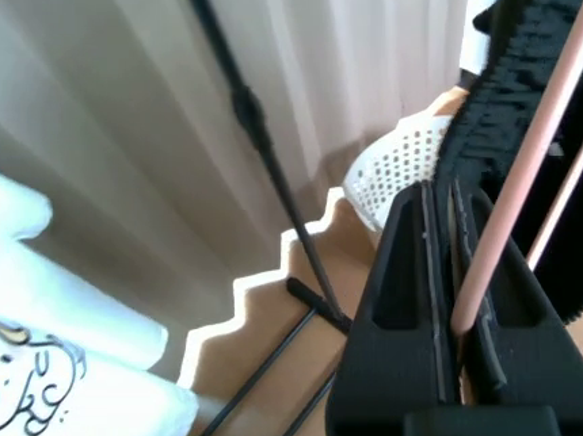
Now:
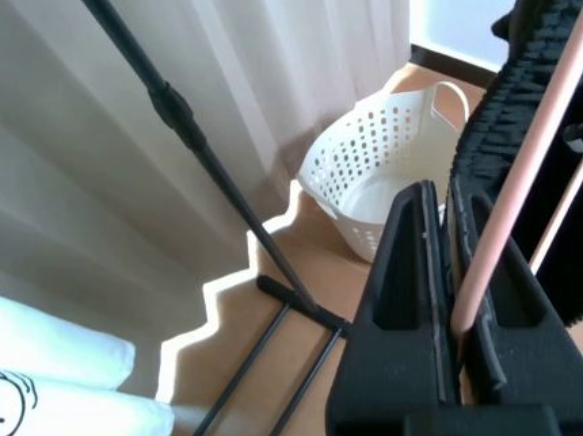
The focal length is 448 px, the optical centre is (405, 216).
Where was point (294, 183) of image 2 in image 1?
[334, 191]
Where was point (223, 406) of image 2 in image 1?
[239, 402]
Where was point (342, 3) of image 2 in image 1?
[402, 24]
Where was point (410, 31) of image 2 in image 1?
[461, 55]
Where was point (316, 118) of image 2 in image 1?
[362, 131]
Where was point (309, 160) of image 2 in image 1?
[354, 171]
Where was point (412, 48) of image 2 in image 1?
[462, 72]
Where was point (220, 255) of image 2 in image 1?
[255, 253]
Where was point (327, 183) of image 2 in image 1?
[366, 195]
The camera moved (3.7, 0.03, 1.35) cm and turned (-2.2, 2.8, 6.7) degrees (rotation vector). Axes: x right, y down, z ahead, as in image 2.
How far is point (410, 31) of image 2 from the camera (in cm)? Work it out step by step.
In image 1: (461, 55)
Lens distortion: small
Corrected for the turn = (461, 55) rotated by (2.2, -2.8, -6.7) degrees = (419, 32)
Shift in x = 419 - 410 = 9 px, too small to triangulate
Depth by eye ≈ 157.6 cm
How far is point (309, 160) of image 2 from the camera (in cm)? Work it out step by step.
In image 1: (354, 171)
Lens distortion: small
Corrected for the turn = (354, 171) rotated by (2.2, -2.8, -6.7) degrees = (325, 161)
Shift in x = 325 - 309 = 16 px
Pixels from centre = 325 - 405 = -80 px
Depth = (focal length · move right - pixels from centre · move ahead) / shift = (448 · 3.7 - (-80) · 1.35) / 16 = (1657.6 - (-108)) / 16 = 1765.6 / 16 = 110.3 cm
